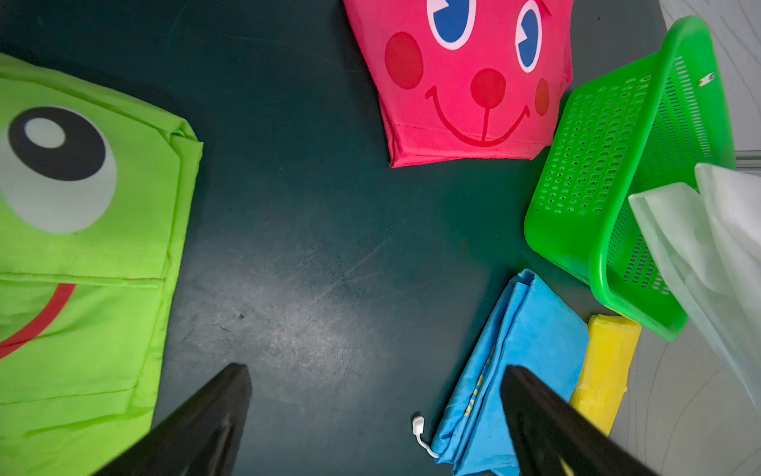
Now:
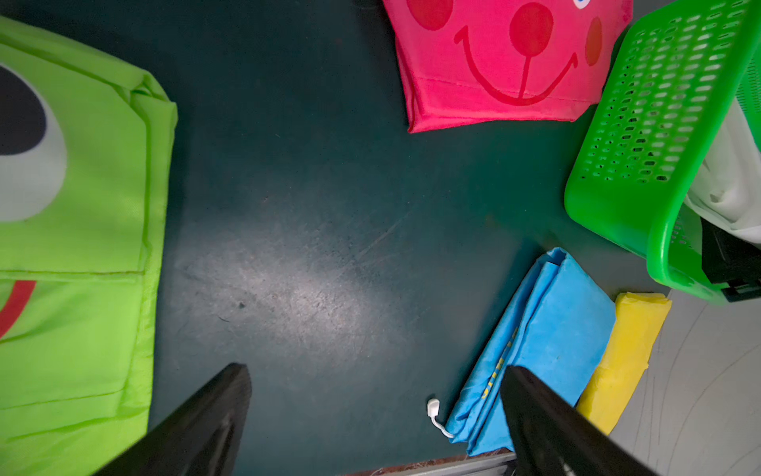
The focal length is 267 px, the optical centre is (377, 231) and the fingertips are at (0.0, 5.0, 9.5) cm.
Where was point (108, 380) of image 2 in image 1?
[122, 378]
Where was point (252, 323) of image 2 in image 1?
[250, 333]
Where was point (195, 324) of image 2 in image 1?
[199, 333]
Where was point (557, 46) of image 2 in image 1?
[511, 101]
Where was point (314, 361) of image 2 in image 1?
[305, 372]
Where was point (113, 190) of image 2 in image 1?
[148, 210]
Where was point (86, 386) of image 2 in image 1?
[103, 383]
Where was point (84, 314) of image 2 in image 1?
[111, 315]
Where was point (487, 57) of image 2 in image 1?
[453, 109]
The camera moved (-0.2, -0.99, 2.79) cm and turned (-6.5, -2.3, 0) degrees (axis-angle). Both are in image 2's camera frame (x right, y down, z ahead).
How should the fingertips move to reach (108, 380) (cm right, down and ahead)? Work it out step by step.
In image 1: (122, 378)
Lens distortion: small
Without the rotation = (122, 378) rotated by (6.5, 2.3, 0) degrees = (154, 336)
Shift in x = 154 - 108 = 46 px
Pixels from centre = 154 - 377 = -223 px
Depth = (focal length × move right - pixels from centre × move ahead) / shift = (267 × (-0.2) - (-223) × 2.79) / 46 = (-53.4 - (-622.17)) / 46 = 568.77 / 46 = 12.4 cm
Right of the camera ≈ -12.6 cm
Down from the camera ≈ 6.5 cm
Offset = (right, down, depth) - fingertips = (-12.6, 6.5, 12.4) - (0.0, 5.0, 9.5) = (-12.6, 1.5, 2.9) cm
Between the fingers? no
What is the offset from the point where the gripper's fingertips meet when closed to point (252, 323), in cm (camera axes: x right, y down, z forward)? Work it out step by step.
In image 1: (250, 333)
Lens distortion: small
Without the rotation = (250, 333) rotated by (6.5, 2.3, 0) degrees = (267, 298)
Shift in y = 298 - 323 = -25 px
Pixels from centre = 298 - 231 = 67 px
Depth = (focal length × move down - pixels from centre × move ahead) / shift = (267 × (-0.99) - 67 × 2.79) / (-25) = (-264.33 - 186.93) / (-25) = -451.26 / (-25) = 18.1 cm
Right of the camera ≈ -8.5 cm
Down from the camera ≈ 5.8 cm
Offset = (right, down, depth) - fingertips = (-8.5, 5.8, 18.1) - (0.0, 5.0, 9.5) = (-8.5, 0.8, 8.6) cm
Between the fingers? no
